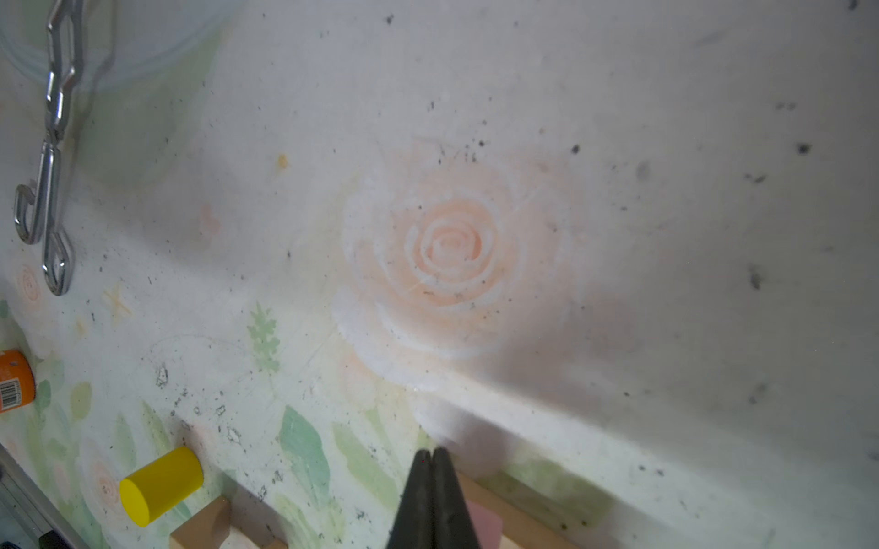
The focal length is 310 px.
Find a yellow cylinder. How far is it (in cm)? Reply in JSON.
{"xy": [160, 485], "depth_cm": 18.4}
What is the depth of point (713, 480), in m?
0.094
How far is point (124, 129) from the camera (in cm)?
17.9
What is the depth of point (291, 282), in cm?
14.7
